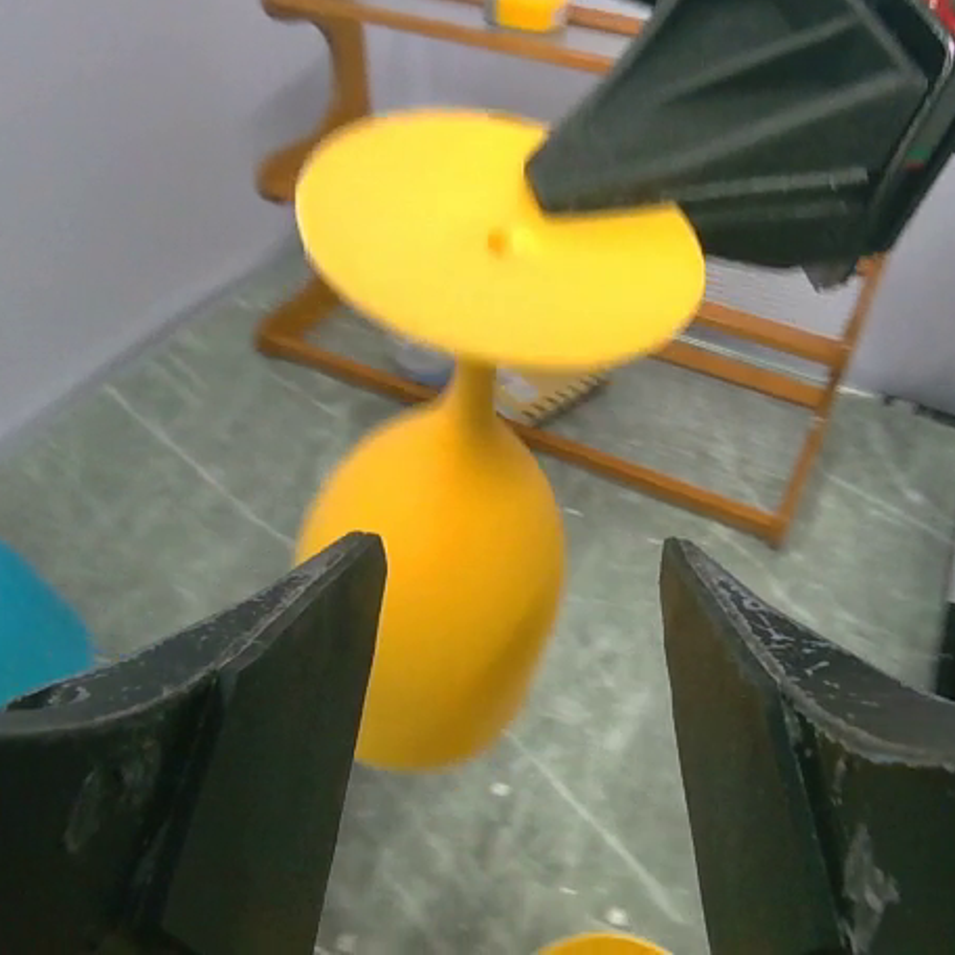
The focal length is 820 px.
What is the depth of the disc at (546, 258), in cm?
14.5
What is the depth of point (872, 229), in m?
0.195
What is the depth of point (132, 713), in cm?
6.5
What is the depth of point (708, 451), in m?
0.694
